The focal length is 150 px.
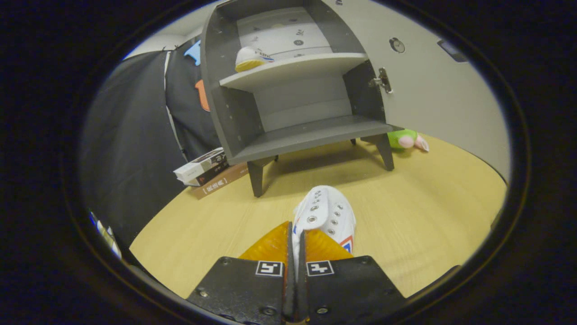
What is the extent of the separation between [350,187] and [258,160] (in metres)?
0.215

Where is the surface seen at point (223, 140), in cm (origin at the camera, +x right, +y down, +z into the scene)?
(-14.1, -5.6, 26.8)

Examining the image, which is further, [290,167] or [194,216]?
[290,167]

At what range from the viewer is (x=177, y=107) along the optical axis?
661 mm

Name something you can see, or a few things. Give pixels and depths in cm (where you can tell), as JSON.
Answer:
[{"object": "wooden table", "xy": [428, 203]}, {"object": "cabinet", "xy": [288, 90], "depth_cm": 47.8}, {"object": "white shoe", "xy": [325, 214], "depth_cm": 14.4}, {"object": "green plush toy", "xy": [405, 139], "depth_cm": 33.1}]

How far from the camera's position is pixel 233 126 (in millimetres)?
312

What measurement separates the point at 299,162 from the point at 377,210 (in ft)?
1.095

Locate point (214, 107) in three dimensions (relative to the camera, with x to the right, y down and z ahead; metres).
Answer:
(-0.159, -0.133, 0.243)

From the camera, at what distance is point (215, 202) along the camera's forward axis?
1.193 ft

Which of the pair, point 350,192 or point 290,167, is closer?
point 350,192

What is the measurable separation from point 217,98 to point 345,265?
36.0 centimetres

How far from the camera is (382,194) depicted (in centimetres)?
24.0

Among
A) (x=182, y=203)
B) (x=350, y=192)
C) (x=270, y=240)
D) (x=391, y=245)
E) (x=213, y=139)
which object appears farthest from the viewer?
(x=213, y=139)

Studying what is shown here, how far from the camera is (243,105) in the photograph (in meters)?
0.389

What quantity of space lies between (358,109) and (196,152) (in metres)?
0.938

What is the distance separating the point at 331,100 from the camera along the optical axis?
492mm

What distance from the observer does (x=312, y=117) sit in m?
0.527

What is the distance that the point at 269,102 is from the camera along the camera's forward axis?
0.503 metres
